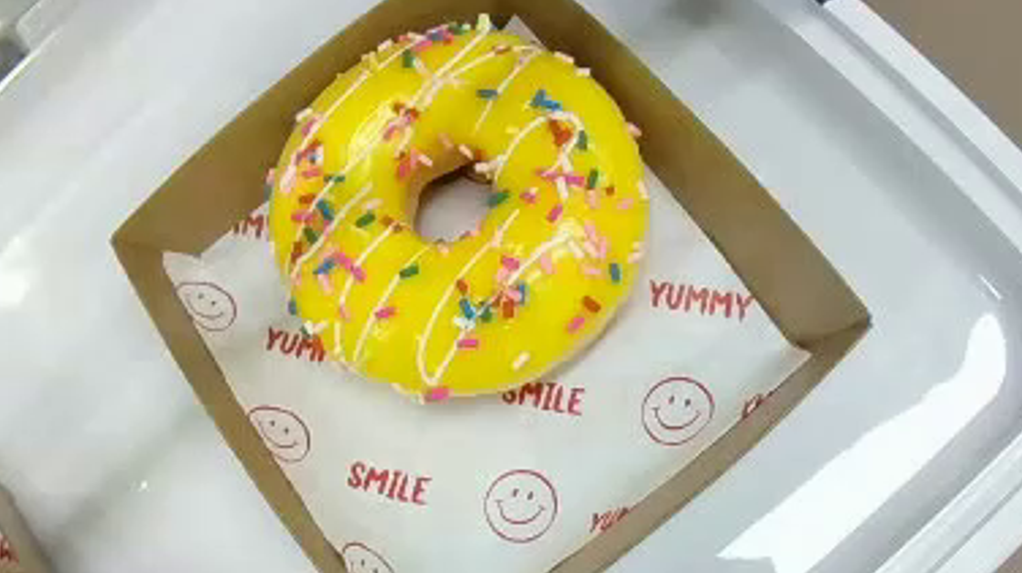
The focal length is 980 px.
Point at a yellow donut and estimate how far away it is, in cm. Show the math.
Position in the image: (468, 316)
Edge pixels: (316, 336), (603, 90)
Apparent size = sqrt((603 - 316)^2 + (336 - 90)^2) = 378 px
Real size ≈ 8.9 cm
Depth = focal length * real size / apparent size = 980 * 8.9 / 378 = 23.1 cm
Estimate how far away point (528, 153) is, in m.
0.221
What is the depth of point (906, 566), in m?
0.209
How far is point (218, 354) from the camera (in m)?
0.253
